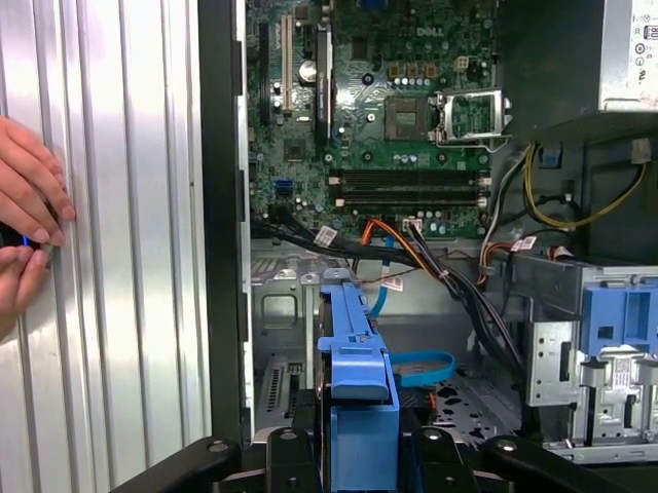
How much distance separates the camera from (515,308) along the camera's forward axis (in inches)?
14.56

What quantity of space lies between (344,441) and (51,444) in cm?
45.3

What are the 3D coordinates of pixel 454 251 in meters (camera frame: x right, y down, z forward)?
(0.132, 0.000, 0.418)

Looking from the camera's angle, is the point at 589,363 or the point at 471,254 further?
the point at 471,254

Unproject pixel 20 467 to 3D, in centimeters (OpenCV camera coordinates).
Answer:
(-32.6, 23.1, 43.1)

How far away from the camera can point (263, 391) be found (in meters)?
0.367

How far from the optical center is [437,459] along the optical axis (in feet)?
0.327

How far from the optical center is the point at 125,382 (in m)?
0.429

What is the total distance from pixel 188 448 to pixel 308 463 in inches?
1.30

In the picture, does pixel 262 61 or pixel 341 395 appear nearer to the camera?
pixel 341 395

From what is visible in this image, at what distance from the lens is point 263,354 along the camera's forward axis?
43.0 centimetres

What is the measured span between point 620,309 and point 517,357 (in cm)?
8.1

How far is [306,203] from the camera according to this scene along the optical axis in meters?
0.394

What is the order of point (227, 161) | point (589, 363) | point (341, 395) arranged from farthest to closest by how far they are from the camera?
point (589, 363), point (227, 161), point (341, 395)

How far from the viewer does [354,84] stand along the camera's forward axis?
15.61 inches

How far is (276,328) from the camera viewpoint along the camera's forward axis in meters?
0.428

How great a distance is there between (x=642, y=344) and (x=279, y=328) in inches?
12.09

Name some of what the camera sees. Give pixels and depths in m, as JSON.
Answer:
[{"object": "blue carrier", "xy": [356, 381], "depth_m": 0.125}]
